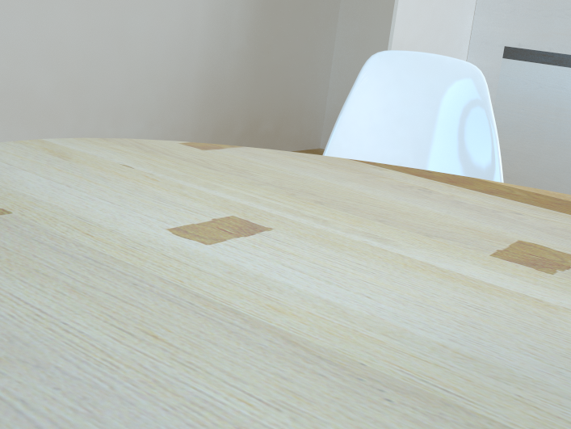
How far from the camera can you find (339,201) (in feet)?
2.69

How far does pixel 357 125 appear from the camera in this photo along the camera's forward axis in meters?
1.52

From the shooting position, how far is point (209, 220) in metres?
0.68

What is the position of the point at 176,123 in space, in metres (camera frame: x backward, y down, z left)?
(-4.32, -0.55, 0.66)

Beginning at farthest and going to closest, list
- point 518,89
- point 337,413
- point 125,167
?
1. point 518,89
2. point 125,167
3. point 337,413

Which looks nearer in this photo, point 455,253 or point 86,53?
point 455,253

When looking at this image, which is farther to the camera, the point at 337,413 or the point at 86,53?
the point at 86,53

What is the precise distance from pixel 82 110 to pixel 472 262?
133 inches

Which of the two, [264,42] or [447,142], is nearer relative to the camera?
[447,142]

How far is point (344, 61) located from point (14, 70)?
270 centimetres

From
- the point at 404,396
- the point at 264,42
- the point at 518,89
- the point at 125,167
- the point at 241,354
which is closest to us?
the point at 404,396

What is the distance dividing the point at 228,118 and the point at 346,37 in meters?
1.30

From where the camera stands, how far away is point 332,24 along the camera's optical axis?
5347 mm

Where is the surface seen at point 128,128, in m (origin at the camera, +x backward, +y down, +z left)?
(-4.04, -0.48, 0.88)

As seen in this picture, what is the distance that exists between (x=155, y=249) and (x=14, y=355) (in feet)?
0.65

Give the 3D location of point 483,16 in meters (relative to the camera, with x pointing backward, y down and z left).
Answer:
(-4.09, -1.17, -1.18)

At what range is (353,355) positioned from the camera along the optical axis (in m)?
0.44

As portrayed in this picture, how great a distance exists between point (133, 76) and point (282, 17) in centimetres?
135

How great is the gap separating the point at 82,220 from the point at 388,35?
4799 millimetres

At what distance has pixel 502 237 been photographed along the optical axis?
2.47ft

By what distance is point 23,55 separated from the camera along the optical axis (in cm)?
340

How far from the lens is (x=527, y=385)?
0.43 m

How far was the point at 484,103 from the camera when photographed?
1.50 metres
